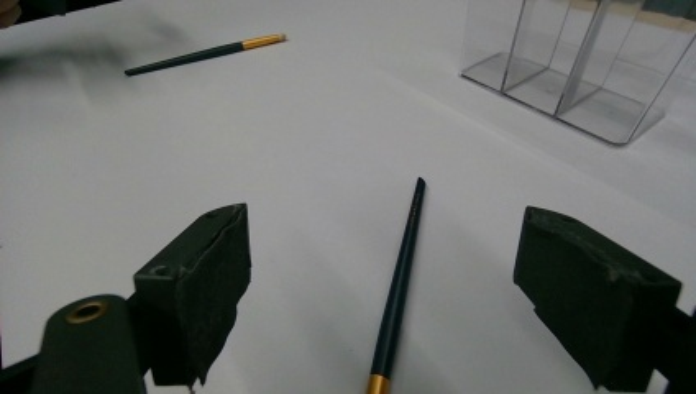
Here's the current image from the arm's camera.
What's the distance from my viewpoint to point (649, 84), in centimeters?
It's about 18.2 cm away.
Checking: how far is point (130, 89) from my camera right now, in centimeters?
Its depth is about 31.1 cm.
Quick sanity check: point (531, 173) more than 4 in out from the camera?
yes
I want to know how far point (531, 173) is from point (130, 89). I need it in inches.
Close to 12.8 in.
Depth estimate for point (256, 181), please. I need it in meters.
Somewhere near 0.214 m.
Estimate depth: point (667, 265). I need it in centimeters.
That's 15.3 cm.
